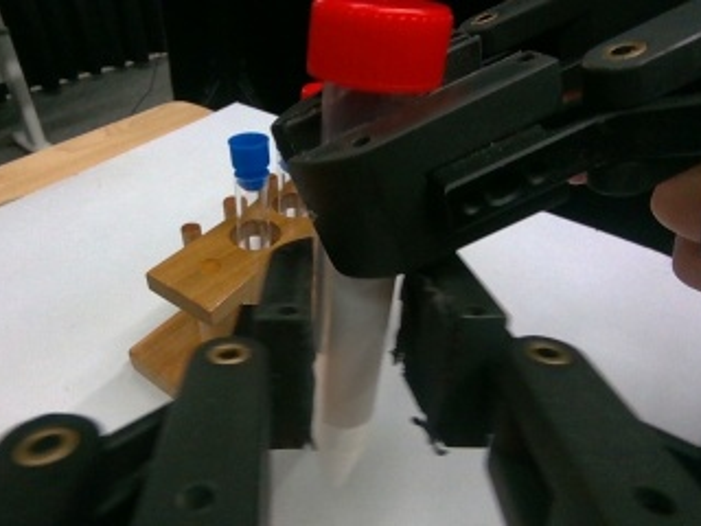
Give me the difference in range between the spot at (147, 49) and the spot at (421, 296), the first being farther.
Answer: 2.17 metres
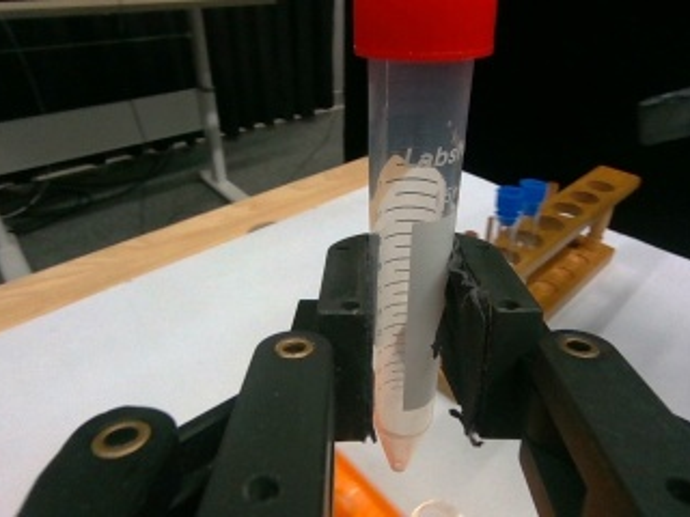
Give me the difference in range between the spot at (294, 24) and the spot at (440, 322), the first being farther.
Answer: 2.23 metres
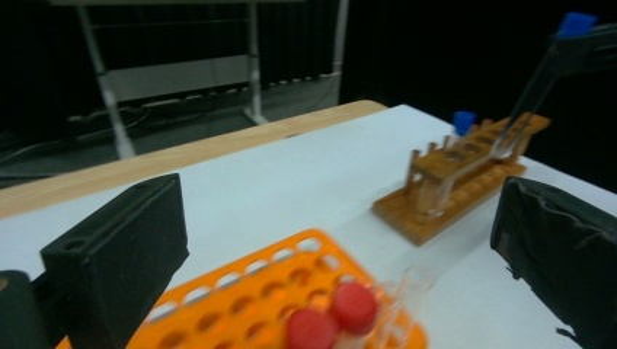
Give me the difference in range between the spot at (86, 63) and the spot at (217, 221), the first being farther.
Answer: 1.42 metres
